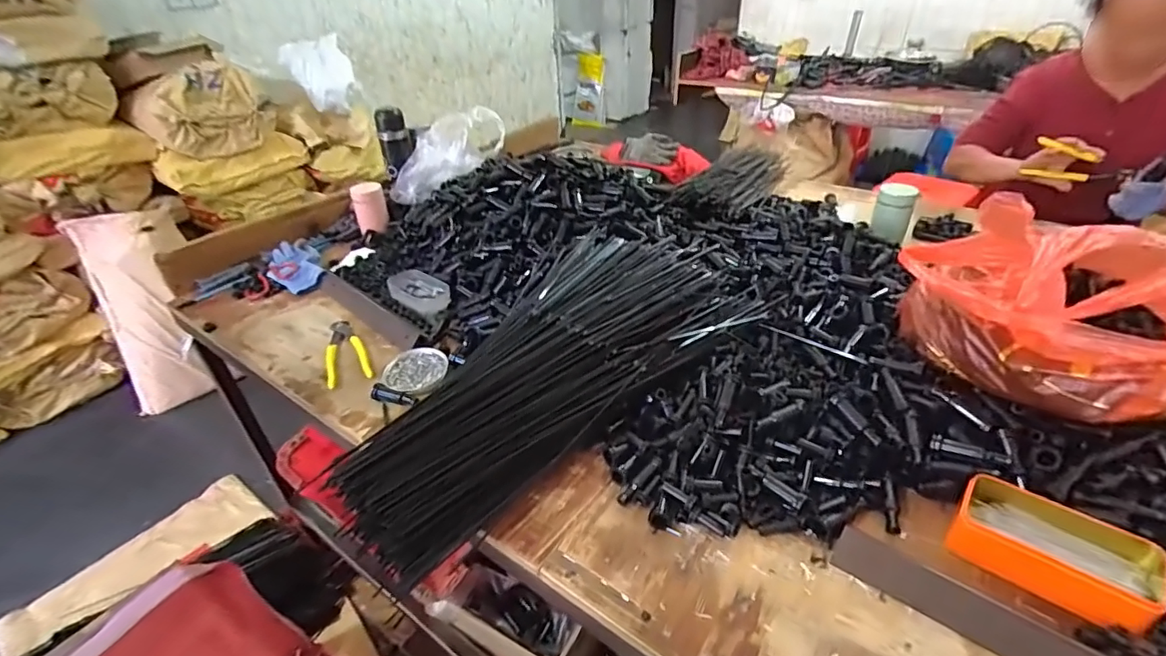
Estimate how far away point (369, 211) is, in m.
1.135
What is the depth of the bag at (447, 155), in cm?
114.3
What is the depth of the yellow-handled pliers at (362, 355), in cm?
82.7
